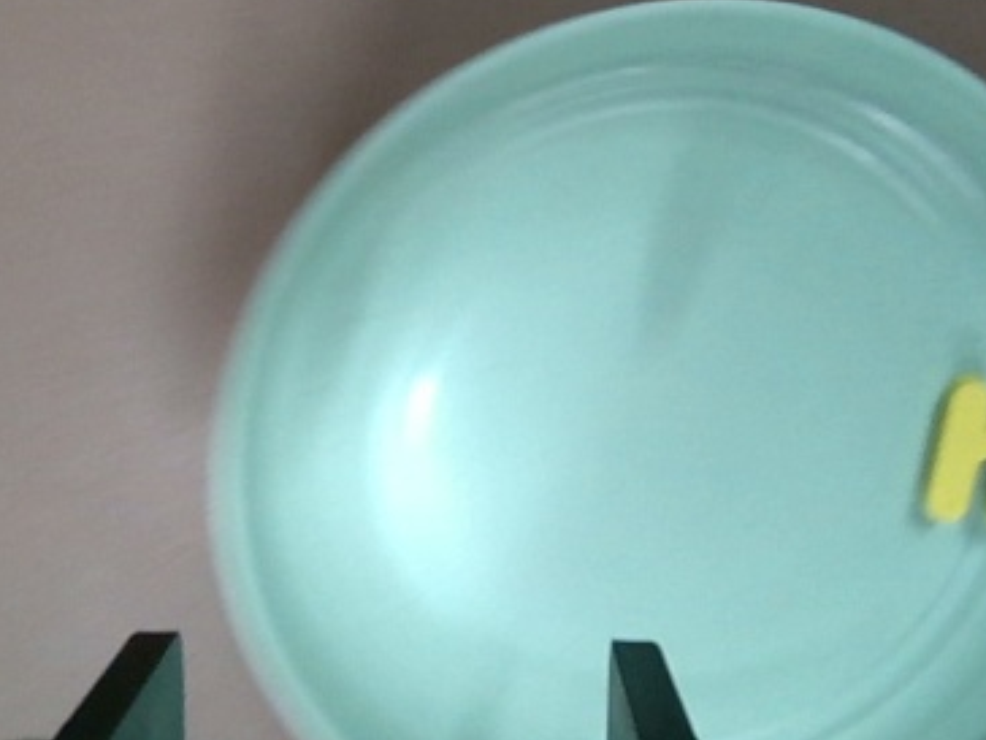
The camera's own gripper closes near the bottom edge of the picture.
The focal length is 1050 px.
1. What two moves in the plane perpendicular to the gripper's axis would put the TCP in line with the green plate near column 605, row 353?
0.043 m right, 0.047 m up
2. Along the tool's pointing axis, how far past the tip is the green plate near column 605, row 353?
0.080 m
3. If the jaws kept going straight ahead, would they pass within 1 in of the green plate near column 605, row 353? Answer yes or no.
no
